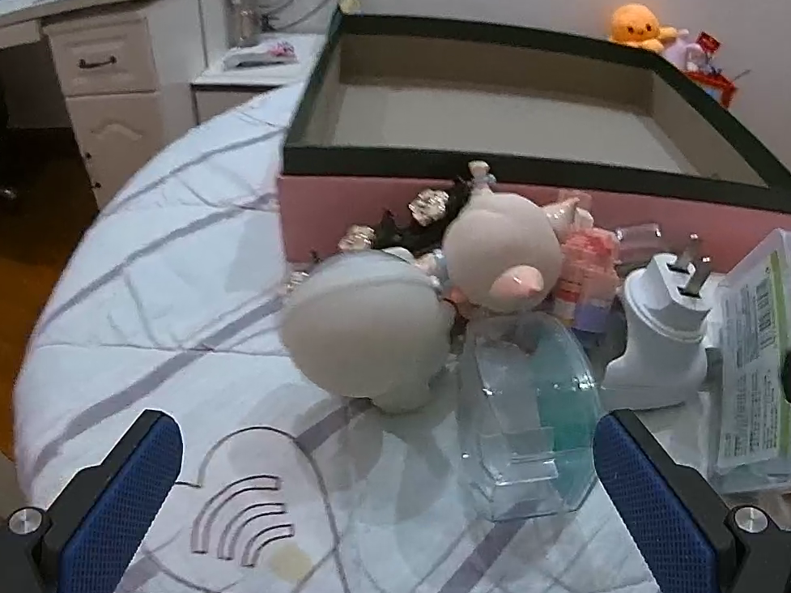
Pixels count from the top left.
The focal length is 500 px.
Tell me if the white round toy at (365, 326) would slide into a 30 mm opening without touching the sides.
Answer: No.
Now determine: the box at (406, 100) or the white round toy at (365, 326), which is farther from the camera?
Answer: The box.
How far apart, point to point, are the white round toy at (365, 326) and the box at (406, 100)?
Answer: 265 mm.
